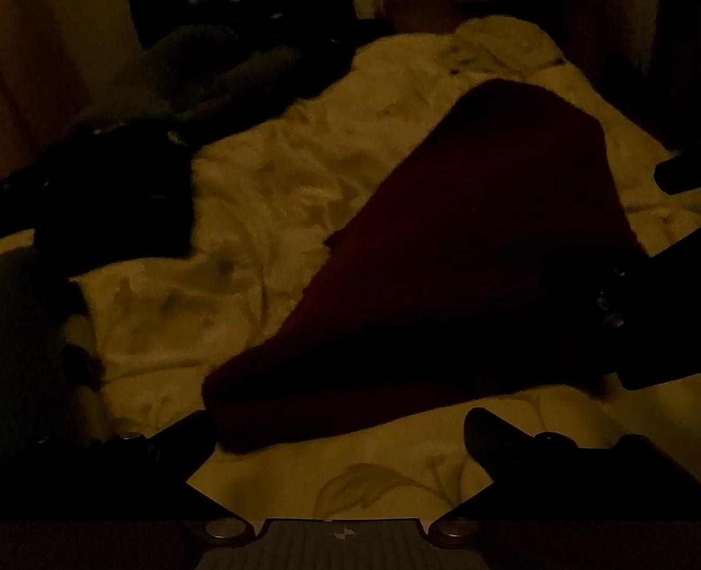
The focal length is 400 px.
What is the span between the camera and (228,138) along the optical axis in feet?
1.892

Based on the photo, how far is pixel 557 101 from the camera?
0.902 feet

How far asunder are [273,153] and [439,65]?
0.500 meters

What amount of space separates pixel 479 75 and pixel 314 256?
0.569m

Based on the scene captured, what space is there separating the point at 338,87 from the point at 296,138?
25.2 centimetres

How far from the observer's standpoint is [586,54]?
1.461 m

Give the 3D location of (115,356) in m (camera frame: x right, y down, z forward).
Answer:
(-0.193, 0.055, 0.281)

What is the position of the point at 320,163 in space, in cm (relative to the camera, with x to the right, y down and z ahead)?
(-3.8, -15.9, 50.3)

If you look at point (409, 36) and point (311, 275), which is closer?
point (311, 275)

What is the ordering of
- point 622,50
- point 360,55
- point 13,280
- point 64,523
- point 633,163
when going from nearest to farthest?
point 64,523 < point 13,280 < point 633,163 < point 360,55 < point 622,50

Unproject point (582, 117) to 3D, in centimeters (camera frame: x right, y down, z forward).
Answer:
(19.2, -14.3, 26.8)

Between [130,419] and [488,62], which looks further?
[488,62]

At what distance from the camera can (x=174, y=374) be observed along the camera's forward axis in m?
0.278

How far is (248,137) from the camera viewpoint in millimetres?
564

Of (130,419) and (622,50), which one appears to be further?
(622,50)

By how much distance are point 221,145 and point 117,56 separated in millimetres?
2385

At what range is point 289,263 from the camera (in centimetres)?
40.5

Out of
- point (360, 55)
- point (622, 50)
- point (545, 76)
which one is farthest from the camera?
point (622, 50)

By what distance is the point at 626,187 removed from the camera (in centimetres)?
36.0

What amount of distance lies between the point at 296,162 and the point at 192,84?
1.123 ft

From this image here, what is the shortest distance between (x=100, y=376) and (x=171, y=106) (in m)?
0.514

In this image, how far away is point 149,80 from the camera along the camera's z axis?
594 mm

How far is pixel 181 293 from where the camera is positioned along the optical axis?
0.338m
